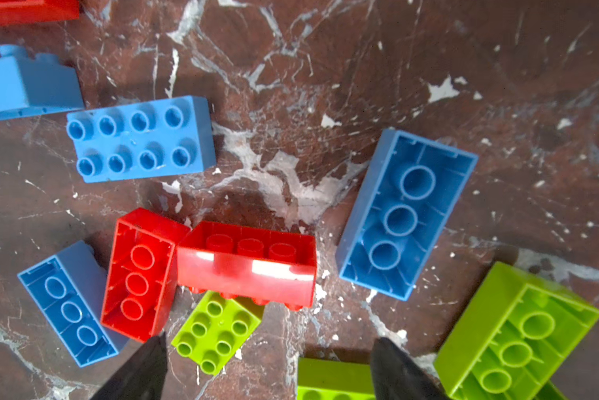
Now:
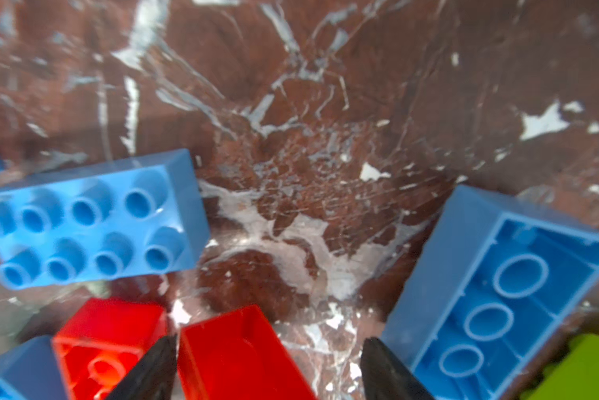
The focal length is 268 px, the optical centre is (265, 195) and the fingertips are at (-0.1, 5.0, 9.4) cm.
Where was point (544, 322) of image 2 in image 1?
[438, 221]
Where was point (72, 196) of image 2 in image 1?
[133, 110]
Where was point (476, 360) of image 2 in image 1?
[396, 254]
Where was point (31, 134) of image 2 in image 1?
[107, 83]
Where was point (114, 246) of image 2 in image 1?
[153, 149]
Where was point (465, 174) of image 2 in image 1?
[393, 125]
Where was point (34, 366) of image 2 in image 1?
[79, 258]
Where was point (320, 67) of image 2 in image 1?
[295, 47]
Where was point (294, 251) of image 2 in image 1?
[274, 180]
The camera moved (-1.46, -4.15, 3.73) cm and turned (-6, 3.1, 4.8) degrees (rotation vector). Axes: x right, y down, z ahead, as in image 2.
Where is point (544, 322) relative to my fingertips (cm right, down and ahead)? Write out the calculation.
Match in image 1: (438, 221)
Lens distortion: small
Without the rotation = (438, 221) rotated by (6, -3.1, -4.8) degrees = (418, 179)
Disparity in y = 179 - 322 = -143 px
Pixels from centre = 179 - 195 = -16 px
Depth = (focal length · move down - pixels from centre · move ahead) / disparity = (268 · (-4.15) - (-16) · 3.73) / (-143) = (-1112.2 - (-59.68)) / (-143) = -1052.52 / (-143) = 7.4 cm
Right of the camera ≈ 7.8 cm
Down from the camera ≈ 3.2 cm
Offset = (right, down, depth) - fingertips = (7.8, 3.2, 7.4) - (-0.1, 5.0, 9.4) = (7.9, -1.8, -2.0) cm
Is that point where the fingertips would close? no
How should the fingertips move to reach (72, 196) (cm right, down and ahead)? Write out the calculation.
Match in image 1: (133, 110)
Lens distortion: small, but non-square pixels can throw off triangulation
Estimated depth ≈ 7.7 cm
Right of the camera = (x - centre x) · depth / focal length = (72 - 265) · 7.7 / 268 = -5.5 cm
Down from the camera = (y - centre y) · depth / focal length = (196 - 195) · 7.7 / 268 = 0.0 cm
Offset = (right, down, depth) - fingertips = (-5.5, 0.0, 7.7) - (-0.1, 5.0, 9.4) = (-5.4, -5.0, -1.7) cm
Is that point where the fingertips would close? no
